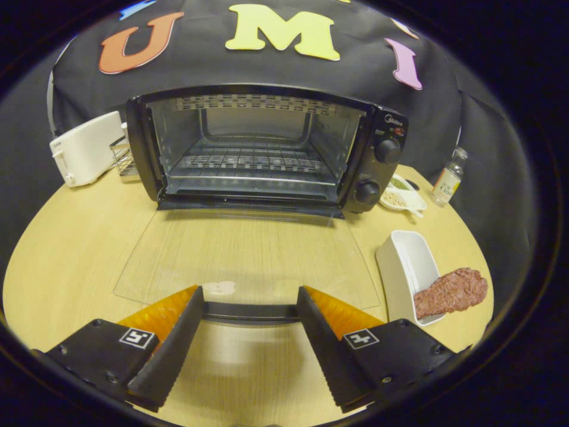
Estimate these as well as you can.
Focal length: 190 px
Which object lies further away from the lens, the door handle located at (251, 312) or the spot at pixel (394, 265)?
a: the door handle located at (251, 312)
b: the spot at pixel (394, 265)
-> b
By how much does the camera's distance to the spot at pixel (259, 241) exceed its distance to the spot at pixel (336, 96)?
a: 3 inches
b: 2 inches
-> a
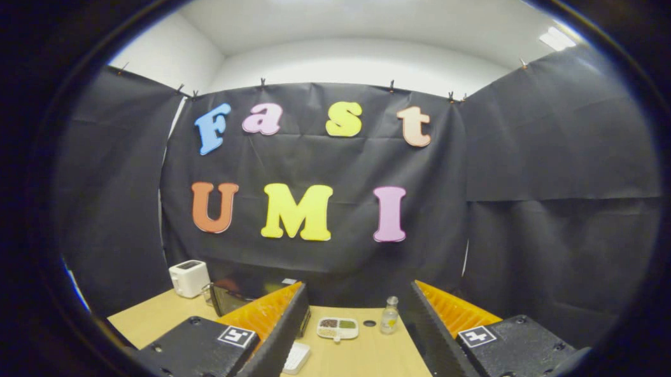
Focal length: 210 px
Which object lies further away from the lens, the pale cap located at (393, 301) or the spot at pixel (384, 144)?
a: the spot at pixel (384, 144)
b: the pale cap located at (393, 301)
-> a
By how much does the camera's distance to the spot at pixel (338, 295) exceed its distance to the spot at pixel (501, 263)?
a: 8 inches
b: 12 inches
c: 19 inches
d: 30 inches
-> b
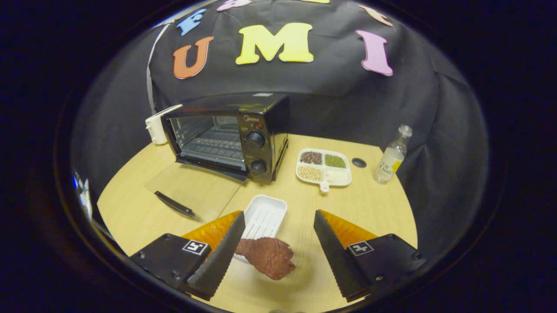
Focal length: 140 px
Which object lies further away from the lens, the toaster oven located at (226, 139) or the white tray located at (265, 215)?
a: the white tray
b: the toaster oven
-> b
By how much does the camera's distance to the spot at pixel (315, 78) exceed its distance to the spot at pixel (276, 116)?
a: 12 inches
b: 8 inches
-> b
